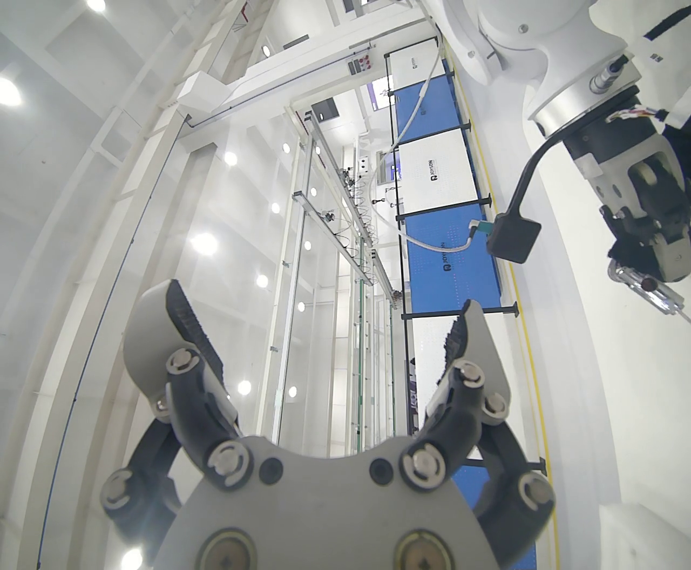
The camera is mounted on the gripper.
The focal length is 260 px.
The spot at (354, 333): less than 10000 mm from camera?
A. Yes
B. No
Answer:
A
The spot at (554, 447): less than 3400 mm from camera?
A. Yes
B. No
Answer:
A
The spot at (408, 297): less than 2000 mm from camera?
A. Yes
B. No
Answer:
B
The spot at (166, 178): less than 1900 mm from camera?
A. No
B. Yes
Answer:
A
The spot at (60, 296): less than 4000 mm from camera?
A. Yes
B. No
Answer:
A
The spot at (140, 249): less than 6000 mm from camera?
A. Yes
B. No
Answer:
A
